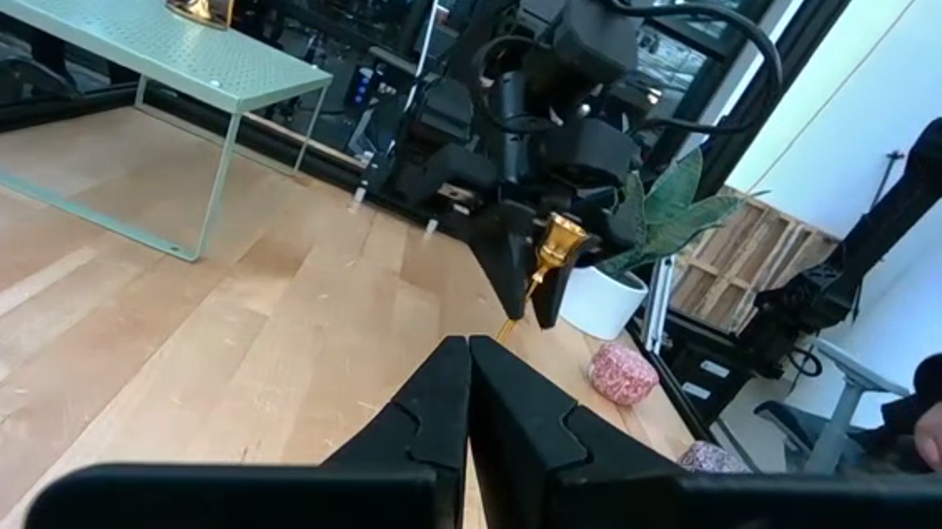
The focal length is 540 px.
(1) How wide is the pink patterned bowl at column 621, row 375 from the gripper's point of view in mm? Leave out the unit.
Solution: 58
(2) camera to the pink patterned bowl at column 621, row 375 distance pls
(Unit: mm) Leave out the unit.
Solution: 518
